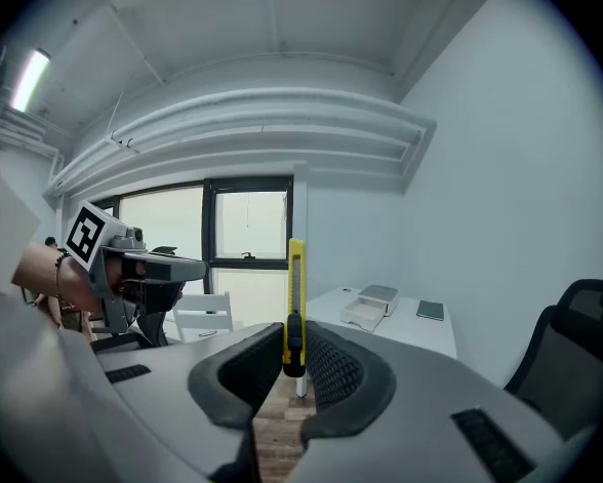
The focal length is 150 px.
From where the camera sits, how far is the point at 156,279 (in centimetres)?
13.8

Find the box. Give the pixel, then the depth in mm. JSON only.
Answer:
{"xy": [369, 307], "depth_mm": 797}

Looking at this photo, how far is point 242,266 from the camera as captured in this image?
4.890ft

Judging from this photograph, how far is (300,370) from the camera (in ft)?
0.312

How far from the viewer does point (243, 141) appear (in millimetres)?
1190

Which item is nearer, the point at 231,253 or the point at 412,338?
the point at 412,338

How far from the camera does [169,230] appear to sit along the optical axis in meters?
1.470

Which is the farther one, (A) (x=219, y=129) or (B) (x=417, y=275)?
(B) (x=417, y=275)

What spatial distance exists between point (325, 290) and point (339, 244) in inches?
16.27

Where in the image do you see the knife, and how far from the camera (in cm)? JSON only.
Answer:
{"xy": [295, 303], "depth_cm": 10.9}

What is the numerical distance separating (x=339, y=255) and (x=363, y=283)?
335 millimetres

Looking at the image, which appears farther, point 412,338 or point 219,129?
point 219,129

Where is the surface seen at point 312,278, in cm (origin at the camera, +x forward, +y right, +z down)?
(127.8, 9.1, 31.1)

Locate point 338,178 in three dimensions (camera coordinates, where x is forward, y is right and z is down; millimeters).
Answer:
(1270, 323, -540)

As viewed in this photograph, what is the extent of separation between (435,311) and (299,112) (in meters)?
1.505

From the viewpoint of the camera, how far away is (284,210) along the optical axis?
1.533 m

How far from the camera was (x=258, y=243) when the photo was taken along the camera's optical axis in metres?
1.540

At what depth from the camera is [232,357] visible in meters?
0.058

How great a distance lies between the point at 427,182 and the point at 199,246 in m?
2.185
